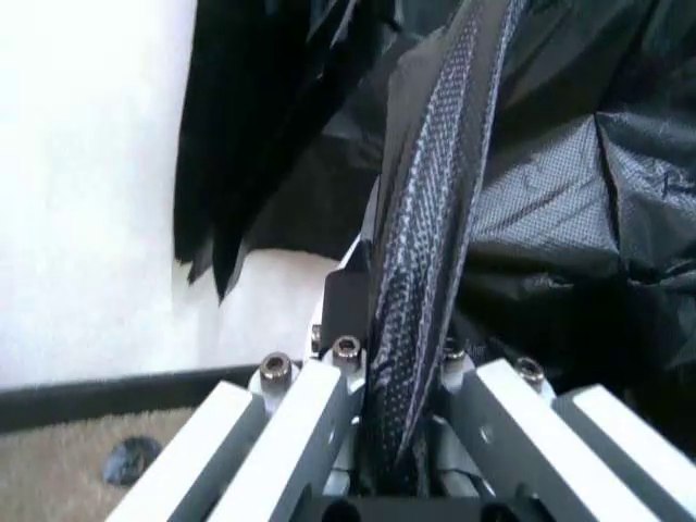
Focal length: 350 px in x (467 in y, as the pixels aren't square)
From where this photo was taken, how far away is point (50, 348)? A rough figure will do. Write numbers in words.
Four hundred sixteen millimetres

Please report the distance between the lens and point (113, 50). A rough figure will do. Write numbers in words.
Three hundred eighteen millimetres

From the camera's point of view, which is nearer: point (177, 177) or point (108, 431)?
Point (177, 177)

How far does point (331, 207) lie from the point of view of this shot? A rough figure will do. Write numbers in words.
Four hundred fifty-seven millimetres

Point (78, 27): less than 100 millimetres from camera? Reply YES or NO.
NO

